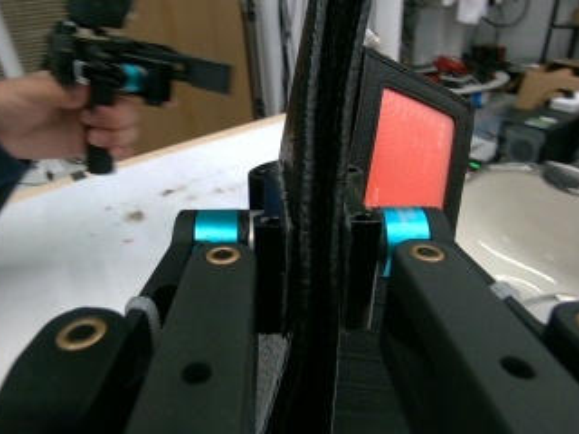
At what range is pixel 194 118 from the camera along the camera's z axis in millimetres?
1975

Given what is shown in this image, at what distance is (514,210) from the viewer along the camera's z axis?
29.0cm

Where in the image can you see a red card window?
[413, 150]

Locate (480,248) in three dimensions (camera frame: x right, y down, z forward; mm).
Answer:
(146, 24, 307)

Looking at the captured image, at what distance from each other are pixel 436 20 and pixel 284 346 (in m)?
3.175

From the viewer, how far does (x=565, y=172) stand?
25.3 cm

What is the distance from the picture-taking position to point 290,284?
91 millimetres

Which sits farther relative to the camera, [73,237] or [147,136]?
[147,136]

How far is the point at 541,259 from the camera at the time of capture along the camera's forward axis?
10.80 inches

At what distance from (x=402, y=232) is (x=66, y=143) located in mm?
329

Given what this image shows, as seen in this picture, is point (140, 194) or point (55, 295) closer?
point (55, 295)

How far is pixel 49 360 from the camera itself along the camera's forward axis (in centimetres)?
5.3

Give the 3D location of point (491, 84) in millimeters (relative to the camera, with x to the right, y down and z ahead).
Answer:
(1401, -927, 2790)

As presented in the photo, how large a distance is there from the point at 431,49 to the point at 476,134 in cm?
92.0

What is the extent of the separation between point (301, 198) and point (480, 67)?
3.304 metres

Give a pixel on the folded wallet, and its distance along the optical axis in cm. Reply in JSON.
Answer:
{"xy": [332, 109], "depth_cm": 9.0}

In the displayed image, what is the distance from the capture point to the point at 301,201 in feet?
0.301

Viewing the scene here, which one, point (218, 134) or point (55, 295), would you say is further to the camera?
point (218, 134)

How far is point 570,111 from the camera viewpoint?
1.486m
